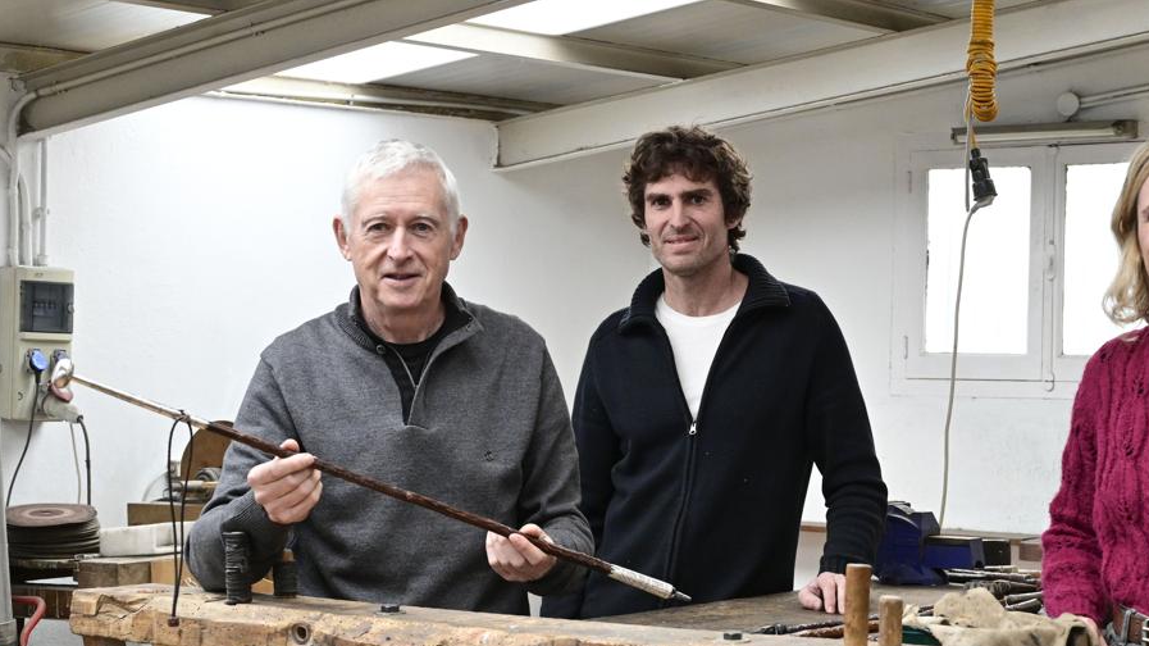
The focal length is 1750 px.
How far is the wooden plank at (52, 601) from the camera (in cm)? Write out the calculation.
Edge pixels: (12, 587), (75, 588)
Actual span ~ 15.6 cm
Span in the image = sqrt((75 - 12)**2 + (588 - 587)**2) = 63 px
Distance from the camera = focal length * actual span / span in the image = 1750 * 15.6 / 63 = 433.3 cm
